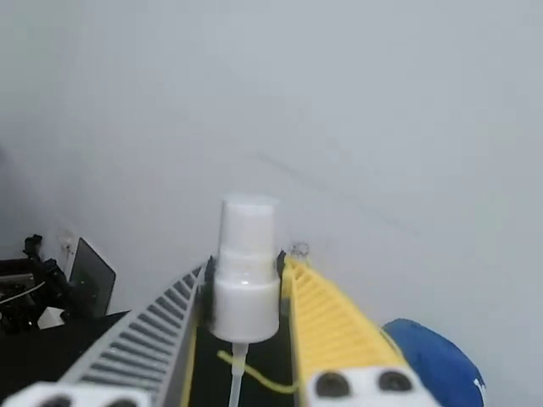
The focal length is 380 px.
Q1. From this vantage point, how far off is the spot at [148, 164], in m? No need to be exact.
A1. 1.05 meters

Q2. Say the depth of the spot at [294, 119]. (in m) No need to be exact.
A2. 0.74 meters

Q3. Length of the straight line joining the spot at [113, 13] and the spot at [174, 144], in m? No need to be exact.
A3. 0.45 meters

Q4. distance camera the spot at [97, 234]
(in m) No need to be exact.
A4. 1.24 meters

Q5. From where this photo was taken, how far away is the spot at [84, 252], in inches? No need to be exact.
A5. 50 inches

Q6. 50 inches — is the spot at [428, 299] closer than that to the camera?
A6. yes

